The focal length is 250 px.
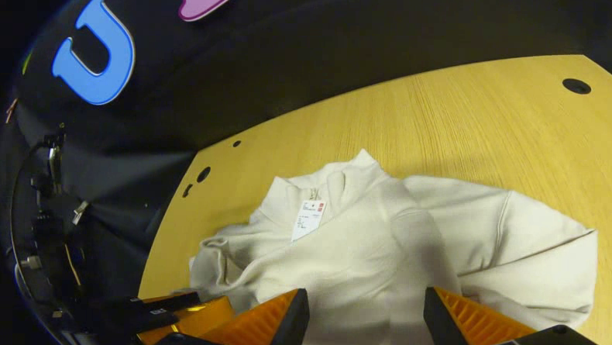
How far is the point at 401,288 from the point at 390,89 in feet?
1.274

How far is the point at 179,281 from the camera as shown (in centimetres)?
42.2

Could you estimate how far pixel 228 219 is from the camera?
0.442 metres

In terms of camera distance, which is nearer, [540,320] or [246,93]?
[540,320]

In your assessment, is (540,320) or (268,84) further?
(268,84)

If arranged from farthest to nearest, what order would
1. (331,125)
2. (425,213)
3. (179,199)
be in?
(179,199) > (331,125) > (425,213)

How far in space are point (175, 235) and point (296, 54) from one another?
516 millimetres

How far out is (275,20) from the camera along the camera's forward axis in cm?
31.7

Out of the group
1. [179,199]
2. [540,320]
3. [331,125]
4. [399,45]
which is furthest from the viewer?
[179,199]

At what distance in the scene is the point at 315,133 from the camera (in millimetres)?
460

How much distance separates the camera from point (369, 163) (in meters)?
0.324

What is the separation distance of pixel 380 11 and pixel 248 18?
0.653 feet

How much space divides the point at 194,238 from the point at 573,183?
63.2 cm

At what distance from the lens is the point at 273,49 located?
381mm

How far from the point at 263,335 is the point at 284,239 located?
236mm

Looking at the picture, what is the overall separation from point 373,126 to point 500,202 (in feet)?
0.804

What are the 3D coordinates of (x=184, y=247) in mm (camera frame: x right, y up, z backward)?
(-274, -176, -477)

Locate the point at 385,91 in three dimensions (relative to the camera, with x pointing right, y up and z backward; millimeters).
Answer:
(143, 175, -430)

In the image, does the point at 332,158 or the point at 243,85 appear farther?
the point at 243,85

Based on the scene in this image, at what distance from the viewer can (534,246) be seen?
0.450 ft

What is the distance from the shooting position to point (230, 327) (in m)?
0.095

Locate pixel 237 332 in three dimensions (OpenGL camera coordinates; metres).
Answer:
(-0.037, -0.081, -0.090)

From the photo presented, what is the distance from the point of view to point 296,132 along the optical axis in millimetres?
501
